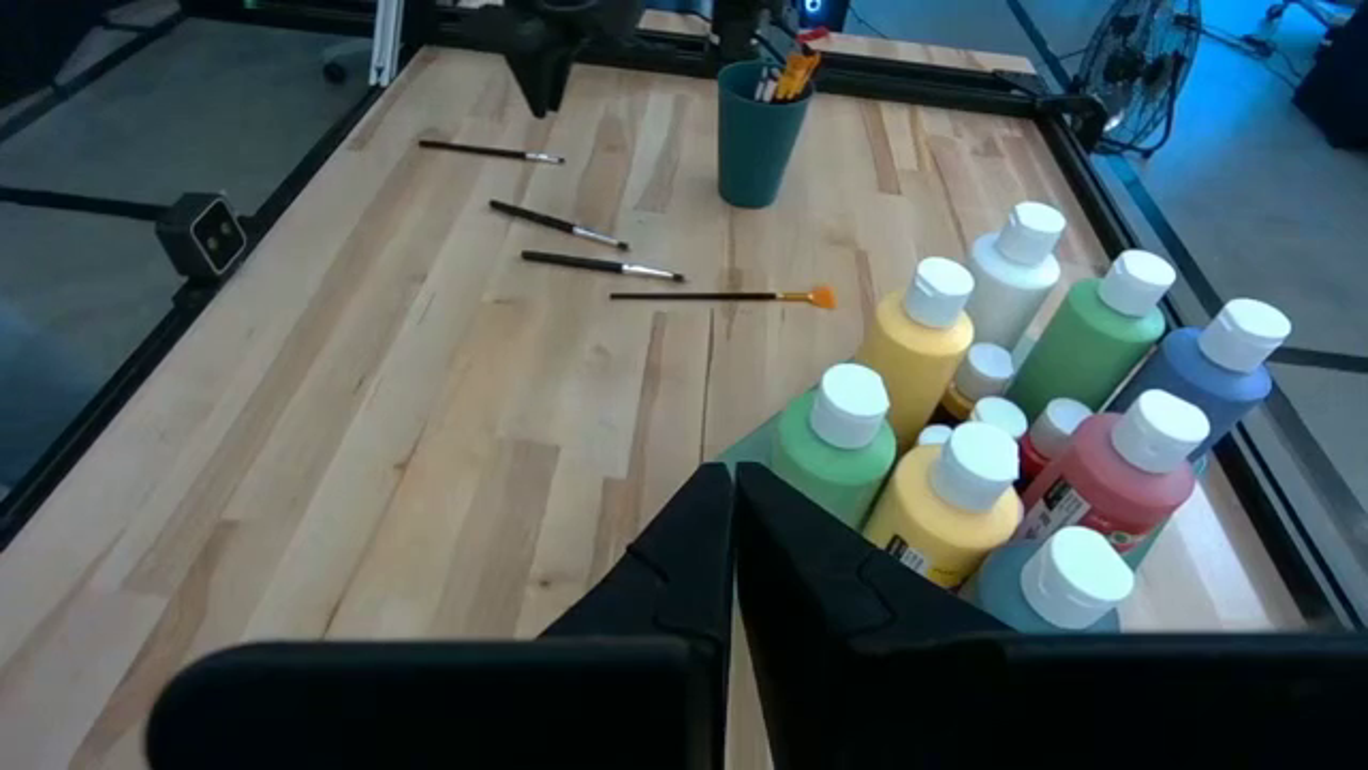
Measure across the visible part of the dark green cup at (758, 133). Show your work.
Actual size ≈ 6.6 cm
Opposite edges: (719, 133), (798, 133)
Size in the image = 798 - 719 = 79 px
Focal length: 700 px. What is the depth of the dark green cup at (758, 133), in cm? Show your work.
Depth = focal length · actual size / size in the image = 700 · 6.6 / 79 = 58.5 cm
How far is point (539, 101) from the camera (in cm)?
58.8
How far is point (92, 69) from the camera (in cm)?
225.7
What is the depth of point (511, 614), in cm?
36.2
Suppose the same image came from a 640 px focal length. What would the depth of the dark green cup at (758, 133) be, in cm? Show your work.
Depth = focal length · actual size / size in the image = 640 · 6.6 / 79 = 53.5 cm
